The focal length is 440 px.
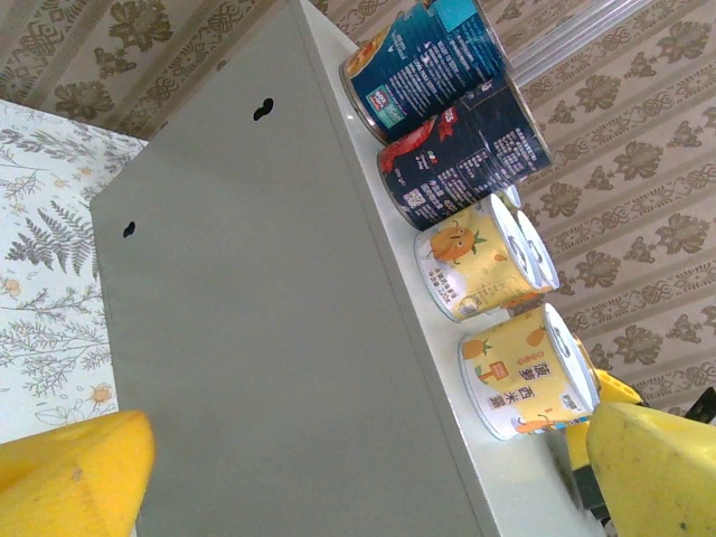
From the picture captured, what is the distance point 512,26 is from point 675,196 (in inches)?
15.29

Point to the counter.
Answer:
(256,336)

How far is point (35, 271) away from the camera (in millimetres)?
435

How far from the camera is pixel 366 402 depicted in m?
0.28

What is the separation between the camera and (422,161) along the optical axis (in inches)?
11.95

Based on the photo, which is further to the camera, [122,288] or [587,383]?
[122,288]

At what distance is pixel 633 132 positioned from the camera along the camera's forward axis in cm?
73.5

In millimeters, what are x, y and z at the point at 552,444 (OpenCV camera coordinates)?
(162, 150, 369)

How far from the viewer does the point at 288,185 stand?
0.34 m

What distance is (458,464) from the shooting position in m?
0.24

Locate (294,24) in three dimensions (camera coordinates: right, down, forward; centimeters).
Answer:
(-5.4, -19.9, 35.1)

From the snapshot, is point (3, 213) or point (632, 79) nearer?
point (3, 213)

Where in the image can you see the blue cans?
(448,101)

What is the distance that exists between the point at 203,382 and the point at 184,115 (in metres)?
0.26

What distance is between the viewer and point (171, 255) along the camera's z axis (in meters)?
0.41

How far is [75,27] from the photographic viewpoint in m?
0.46

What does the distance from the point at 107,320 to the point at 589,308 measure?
73.9cm

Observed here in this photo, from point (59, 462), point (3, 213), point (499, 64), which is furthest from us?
point (3, 213)

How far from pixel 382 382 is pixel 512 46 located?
734mm
